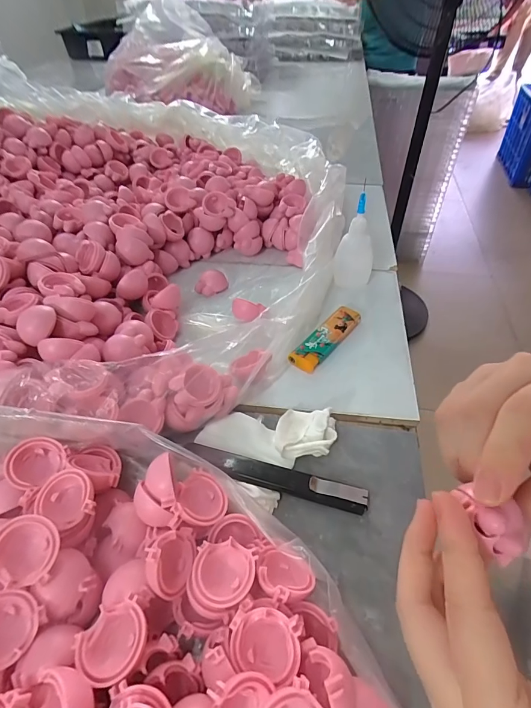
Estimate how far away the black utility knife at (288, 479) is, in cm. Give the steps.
Opposite edges: (187, 448), (368, 497)
Physical size across the line of sight ≈ 11.9 cm
Size in pixels = √((368 − 187)² + (497 − 448)²) = 188 px
Focal length ≈ 380 px
Distance = focal length × physical size ÷ size in pixels = 380 × 11.9 ÷ 188 = 24.1 cm
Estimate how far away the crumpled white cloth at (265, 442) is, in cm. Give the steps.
Opposite edges: (194, 441), (337, 434)
Physical size across the line of sight ≈ 9.6 cm
Size in pixels = √((337 − 194)² + (441 − 434)²) = 143 px
Distance = focal length × physical size ÷ size in pixels = 380 × 9.6 ÷ 143 = 25.5 cm
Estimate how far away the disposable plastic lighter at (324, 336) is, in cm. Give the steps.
Opposite edges: (296, 367), (354, 310)
Physical size across the line of sight ≈ 6.9 cm
Size in pixels = √((354 − 296)² + (367 − 310)²) = 81 px
Distance = focal length × physical size ÷ size in pixels = 380 × 6.9 ÷ 81 = 32.4 cm
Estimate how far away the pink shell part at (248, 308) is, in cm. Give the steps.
Opposite edges: (232, 302), (264, 311)
Physical size across the line of sight ≈ 2.9 cm
Size in pixels = √((264 − 232)² + (311 − 302)²) = 33 px
Distance = focal length × physical size ÷ size in pixels = 380 × 2.9 ÷ 33 = 33.4 cm
